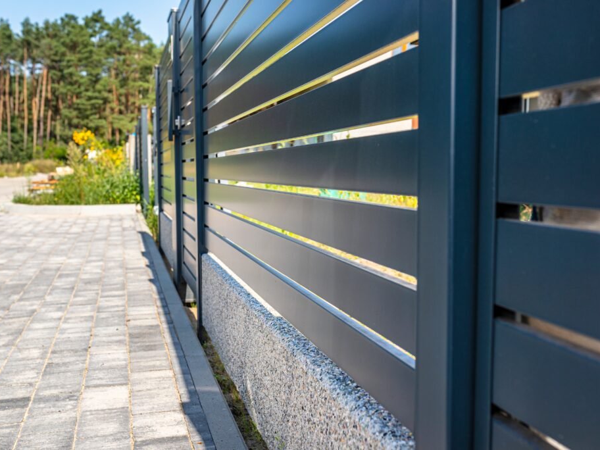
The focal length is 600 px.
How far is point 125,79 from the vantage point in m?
57.3

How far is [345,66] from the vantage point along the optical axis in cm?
169

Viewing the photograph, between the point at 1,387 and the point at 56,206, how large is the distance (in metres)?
11.1

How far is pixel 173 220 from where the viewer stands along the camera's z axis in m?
6.23

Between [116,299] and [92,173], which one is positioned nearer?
[116,299]

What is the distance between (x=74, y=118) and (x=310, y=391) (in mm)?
58396

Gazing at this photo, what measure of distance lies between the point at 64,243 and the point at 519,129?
9278 mm

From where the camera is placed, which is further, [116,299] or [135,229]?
[135,229]

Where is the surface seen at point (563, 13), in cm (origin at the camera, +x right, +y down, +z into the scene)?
(38, -31, 87)

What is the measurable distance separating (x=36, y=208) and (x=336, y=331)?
13.4m

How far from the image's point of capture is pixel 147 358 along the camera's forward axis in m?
3.88

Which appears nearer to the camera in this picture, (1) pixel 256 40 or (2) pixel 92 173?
(1) pixel 256 40

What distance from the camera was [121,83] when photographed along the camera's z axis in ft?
185

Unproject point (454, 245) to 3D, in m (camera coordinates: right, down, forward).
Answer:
(0.27, 0.04, 1.07)

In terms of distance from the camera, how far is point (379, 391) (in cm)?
150

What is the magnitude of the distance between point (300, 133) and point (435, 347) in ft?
3.83

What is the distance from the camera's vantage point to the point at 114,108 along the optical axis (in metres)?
56.7

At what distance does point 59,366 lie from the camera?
3733mm

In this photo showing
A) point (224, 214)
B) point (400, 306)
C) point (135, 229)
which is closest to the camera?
point (400, 306)

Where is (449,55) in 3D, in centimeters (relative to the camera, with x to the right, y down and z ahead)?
(27, -30, 106)

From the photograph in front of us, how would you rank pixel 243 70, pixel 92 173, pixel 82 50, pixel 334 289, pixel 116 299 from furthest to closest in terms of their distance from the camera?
pixel 82 50 → pixel 92 173 → pixel 116 299 → pixel 243 70 → pixel 334 289

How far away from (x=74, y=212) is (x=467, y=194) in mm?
13705

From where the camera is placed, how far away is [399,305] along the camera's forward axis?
4.51ft
